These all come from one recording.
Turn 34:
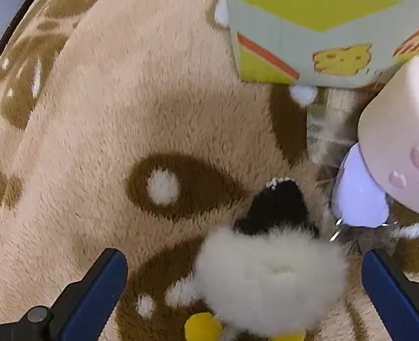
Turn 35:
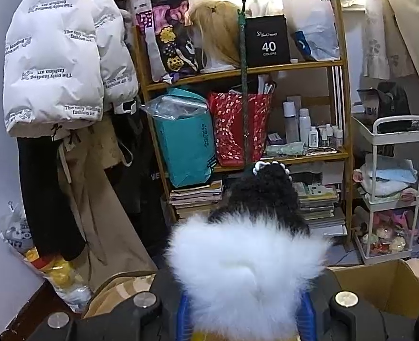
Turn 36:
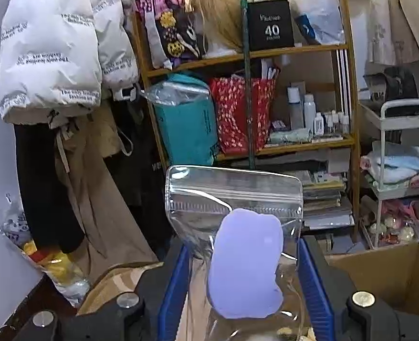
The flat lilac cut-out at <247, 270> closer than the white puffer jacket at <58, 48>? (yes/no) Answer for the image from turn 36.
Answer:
yes
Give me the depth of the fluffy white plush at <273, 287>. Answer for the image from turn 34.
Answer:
~92 mm
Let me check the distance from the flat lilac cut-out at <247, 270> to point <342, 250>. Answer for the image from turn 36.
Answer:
~1066 mm
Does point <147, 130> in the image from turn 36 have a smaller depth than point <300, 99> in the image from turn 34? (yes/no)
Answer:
no
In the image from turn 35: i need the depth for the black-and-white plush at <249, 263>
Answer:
~80 mm
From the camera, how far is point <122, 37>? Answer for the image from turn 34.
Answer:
~185 mm
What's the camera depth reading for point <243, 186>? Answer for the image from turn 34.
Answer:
~144 mm
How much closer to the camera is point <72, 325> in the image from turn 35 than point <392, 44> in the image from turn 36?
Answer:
811 mm
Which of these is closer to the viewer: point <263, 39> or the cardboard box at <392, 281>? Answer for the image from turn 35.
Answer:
the cardboard box at <392, 281>
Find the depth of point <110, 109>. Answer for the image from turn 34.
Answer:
~170 mm
